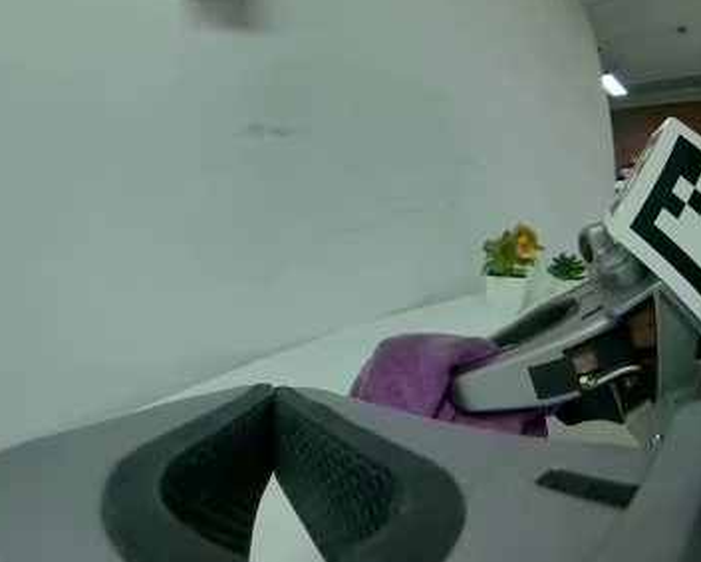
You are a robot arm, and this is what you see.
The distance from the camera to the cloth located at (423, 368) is 190 millimeters.
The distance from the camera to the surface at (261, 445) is 97 millimeters.
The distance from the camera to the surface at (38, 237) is 224 millimeters.
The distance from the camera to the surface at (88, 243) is 261 millimeters.
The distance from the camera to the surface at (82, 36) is 190 millimeters.
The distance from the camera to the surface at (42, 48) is 165 millimeters.
